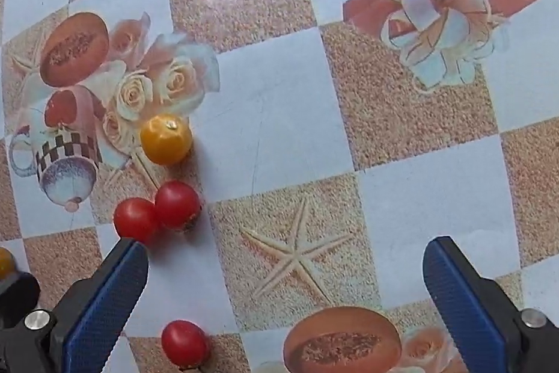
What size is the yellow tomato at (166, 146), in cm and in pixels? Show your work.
Actual size ≈ 2.1 cm
Opposite edges: (166, 114), (166, 165)
Size in the image = 165 − 114 = 51 px
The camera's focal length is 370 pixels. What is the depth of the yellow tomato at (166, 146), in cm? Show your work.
Depth = focal length × actual size / size in the image = 370 × 2.1 / 51 = 15.2 cm
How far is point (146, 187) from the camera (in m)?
0.166
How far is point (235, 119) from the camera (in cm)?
16.0
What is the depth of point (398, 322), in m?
0.143
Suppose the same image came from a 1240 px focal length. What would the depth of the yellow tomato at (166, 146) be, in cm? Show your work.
Depth = focal length × actual size / size in the image = 1240 × 2.1 / 51 = 51.1 cm
